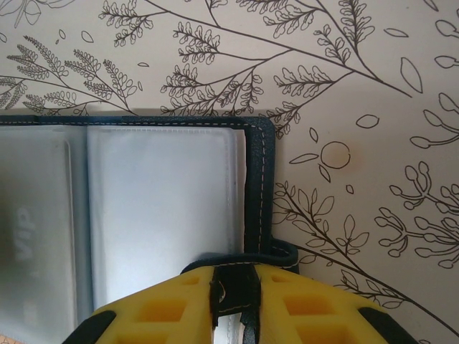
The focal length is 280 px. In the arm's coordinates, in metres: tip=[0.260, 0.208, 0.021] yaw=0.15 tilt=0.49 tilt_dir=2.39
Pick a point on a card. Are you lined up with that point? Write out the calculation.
Card: at (25, 251)
Where the gripper would land: (235, 278)
Gap right in the image ≈ -0.094 m
Gap up in the image ≈ 0.001 m
Image right, in the arm's axes = (cos(yaw), sin(yaw)) = (cos(0.15), sin(0.15)) = (0.989, 0.149)
Image up, in the arm's axes = (-sin(yaw), cos(yaw)) = (-0.149, 0.989)
Move = gap right × image right + gap up × image up = -0.094 × (0.989, 0.149) + 0.001 × (-0.149, 0.989) = (-0.093, -0.013) m
Goal = tip + move = (0.260, 0.208) + (-0.093, -0.013) = (0.167, 0.195) m
Distance to move = √((-0.093)² + (-0.013)²) = 0.094 m
Lined up (within 0.02 m)? 0.094 ≥ 0.02, so no
